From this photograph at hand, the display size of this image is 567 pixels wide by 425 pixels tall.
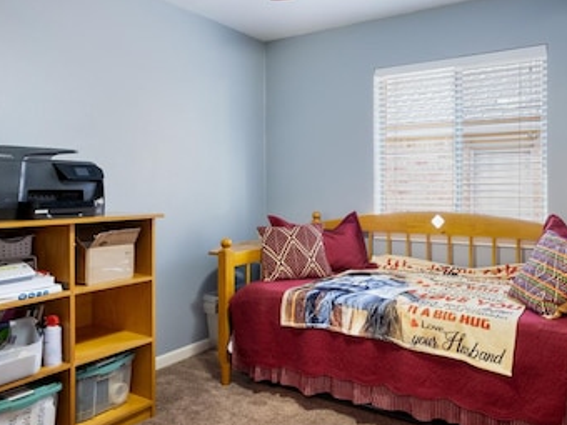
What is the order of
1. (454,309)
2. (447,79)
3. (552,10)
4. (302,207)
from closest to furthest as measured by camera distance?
(454,309) < (552,10) < (447,79) < (302,207)

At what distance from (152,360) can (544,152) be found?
2.56 m

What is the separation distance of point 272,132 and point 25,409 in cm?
252

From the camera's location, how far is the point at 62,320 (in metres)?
2.33

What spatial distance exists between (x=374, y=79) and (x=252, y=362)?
2.14 meters

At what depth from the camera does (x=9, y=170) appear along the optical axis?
83.4 inches

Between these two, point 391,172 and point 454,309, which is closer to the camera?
point 454,309

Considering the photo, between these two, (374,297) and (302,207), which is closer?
(374,297)

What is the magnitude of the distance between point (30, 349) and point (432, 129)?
258 cm

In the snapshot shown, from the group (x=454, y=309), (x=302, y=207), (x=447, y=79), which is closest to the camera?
(x=454, y=309)

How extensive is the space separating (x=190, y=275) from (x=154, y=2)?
1.86 meters

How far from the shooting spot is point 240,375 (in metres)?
3.02

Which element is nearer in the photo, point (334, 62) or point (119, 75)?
point (119, 75)

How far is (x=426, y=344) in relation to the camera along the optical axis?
211 cm

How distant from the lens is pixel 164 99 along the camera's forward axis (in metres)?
3.22

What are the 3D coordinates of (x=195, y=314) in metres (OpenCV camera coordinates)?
(-0.59, 0.73, 3.54)

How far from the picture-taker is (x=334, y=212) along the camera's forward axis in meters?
3.62

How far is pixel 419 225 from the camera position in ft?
10.2

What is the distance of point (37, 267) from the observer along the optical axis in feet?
7.80

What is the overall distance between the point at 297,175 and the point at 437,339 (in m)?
2.05

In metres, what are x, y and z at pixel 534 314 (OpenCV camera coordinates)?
(1.14, 0.46, 1.94)

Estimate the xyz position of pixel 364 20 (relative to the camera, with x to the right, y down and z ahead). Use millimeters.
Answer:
(626, -1456, 3371)

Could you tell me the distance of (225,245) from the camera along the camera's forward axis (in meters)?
2.88
